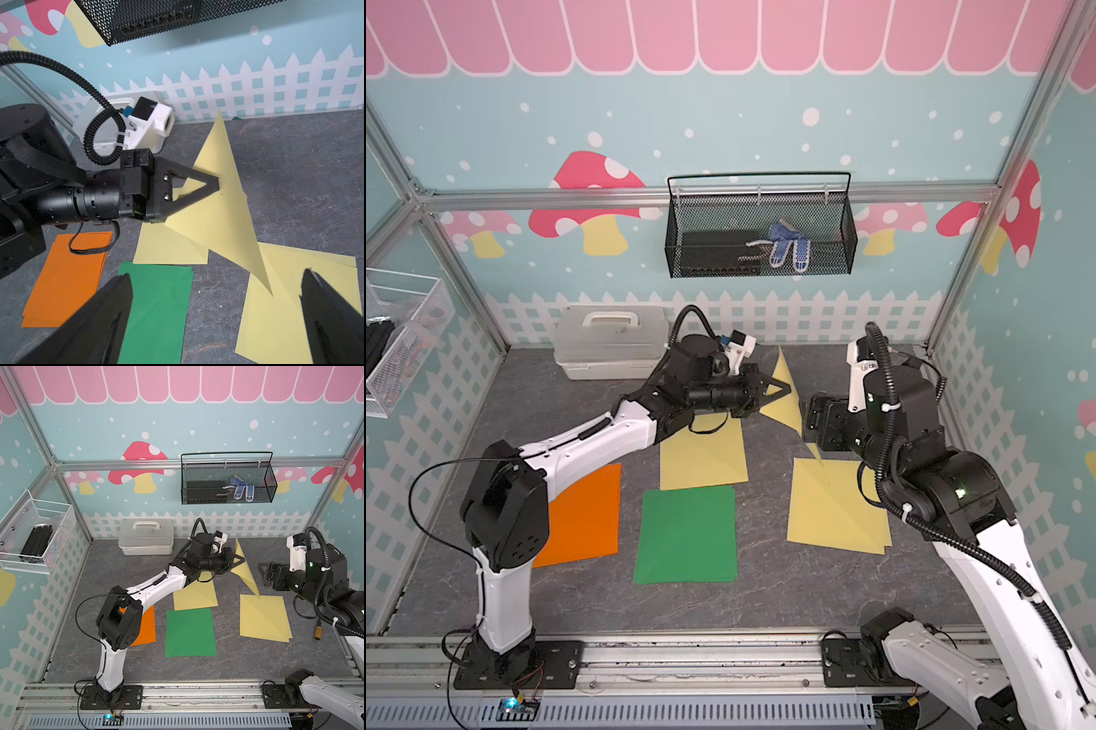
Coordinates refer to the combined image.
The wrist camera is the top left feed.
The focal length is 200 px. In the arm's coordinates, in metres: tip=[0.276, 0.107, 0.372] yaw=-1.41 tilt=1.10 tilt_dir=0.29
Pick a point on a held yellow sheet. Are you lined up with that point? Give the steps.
Held yellow sheet: pixel (218, 217)
Where the gripper would land, going straight down: (260, 323)
Error right in the image: about -0.023 m
Error up in the image: about 0.091 m
Image right, in the arm's axes = (cos(yaw), sin(yaw)) = (cos(-1.41), sin(-1.41)) = (0.160, -0.987)
Image up, in the arm's axes = (-sin(yaw), cos(yaw)) = (0.987, 0.160)
Move = error right * image right + error up * image up = -0.023 * (0.160, -0.987) + 0.091 * (0.987, 0.160) = (0.086, 0.037) m
Goal = tip + move = (0.276, 0.107) + (0.086, 0.037) = (0.362, 0.144) m
Length of the move = sqrt(0.086^2 + 0.037^2) = 0.094 m
Lined up (within 0.02 m)? 0.094 >= 0.02, so no
